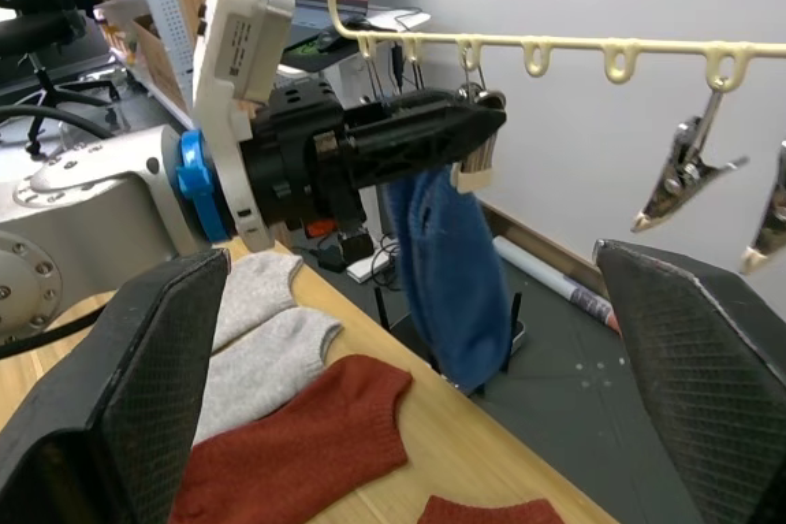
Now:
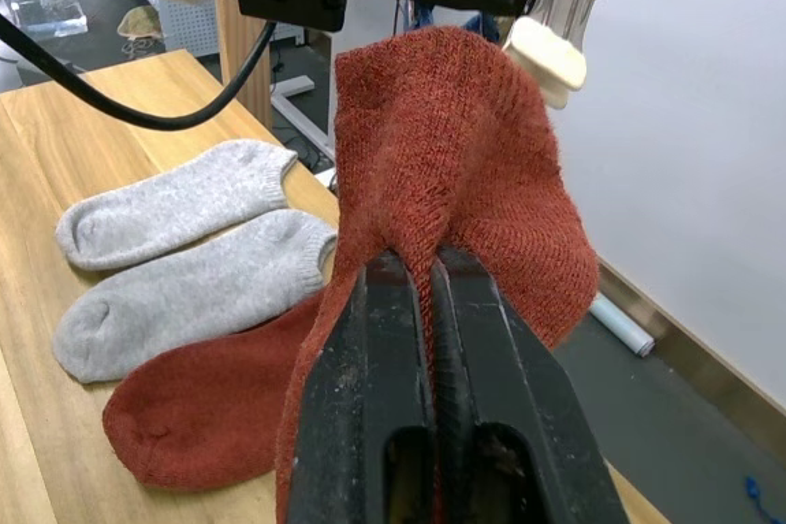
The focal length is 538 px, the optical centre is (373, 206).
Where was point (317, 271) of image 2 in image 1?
[318, 358]
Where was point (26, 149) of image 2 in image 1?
hidden
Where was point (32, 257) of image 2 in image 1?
hidden
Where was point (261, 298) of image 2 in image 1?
[275, 388]
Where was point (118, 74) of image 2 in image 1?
hidden
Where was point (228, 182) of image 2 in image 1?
[246, 292]
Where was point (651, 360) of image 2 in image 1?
hidden
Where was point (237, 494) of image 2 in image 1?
out of view
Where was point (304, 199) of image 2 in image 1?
[309, 296]
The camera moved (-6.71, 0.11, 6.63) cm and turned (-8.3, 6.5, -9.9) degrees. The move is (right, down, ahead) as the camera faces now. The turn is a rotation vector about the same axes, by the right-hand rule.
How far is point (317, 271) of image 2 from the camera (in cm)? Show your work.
In image 1: (318, 358)
Lens distortion: small
Corrected for the turn = (318, 358) rotated by (8.3, -6.5, 9.9) degrees = (239, 262)
Disparity in x = 239 − 317 = -78 px
Pixels from centre = 239 − 373 = -134 px
Depth = (focal length × move right − pixels from centre × move ahead) / disparity = (538 × (-6.71) − (-134) × 6.63) / (-78) = (-3609.98 − (-888.42)) / (-78) = -2721.56 / (-78) = 34.9 cm
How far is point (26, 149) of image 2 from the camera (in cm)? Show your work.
In image 1: hidden, so can't triangulate
Depth by eye ≈ 43.9 cm
